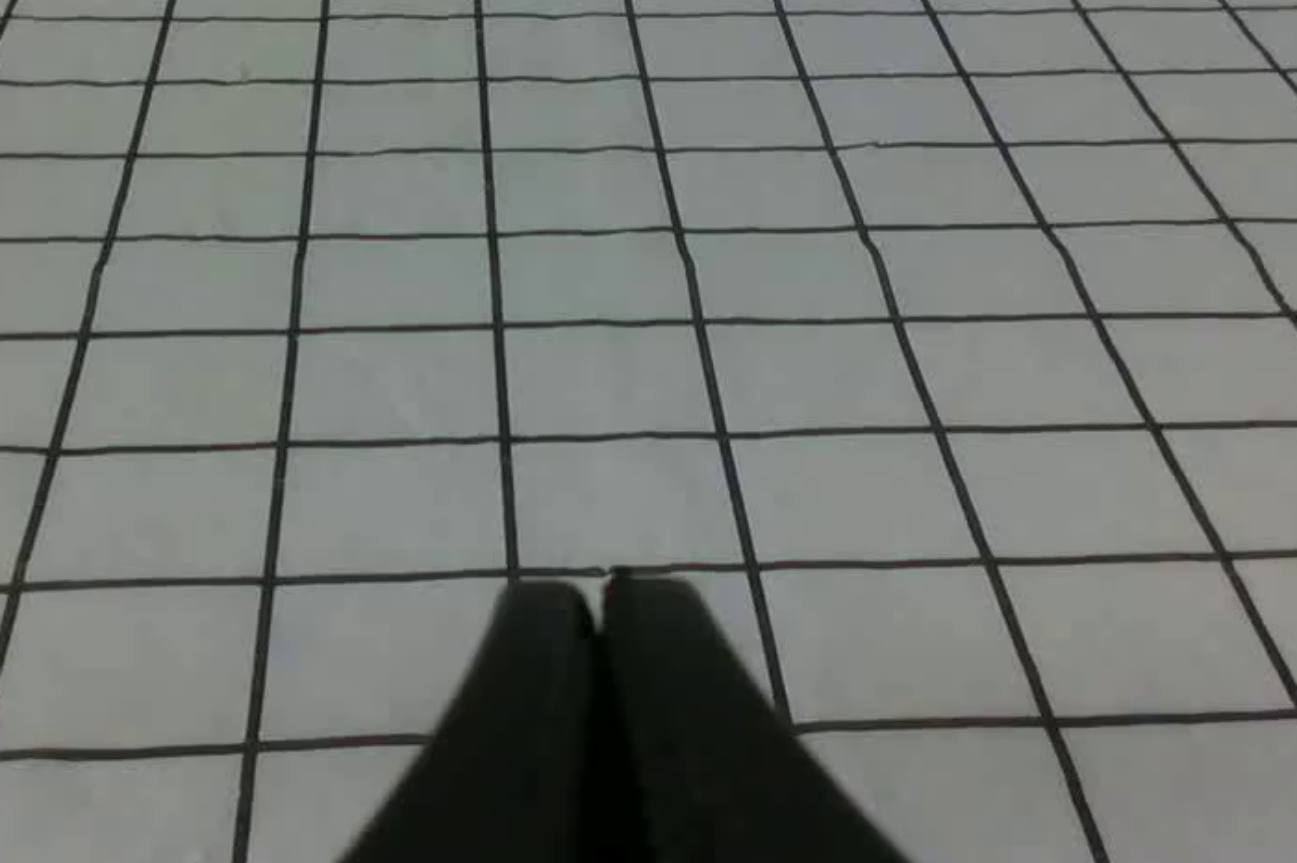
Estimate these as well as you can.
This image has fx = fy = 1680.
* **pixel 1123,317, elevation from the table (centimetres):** 0.0
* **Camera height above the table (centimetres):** 24.3
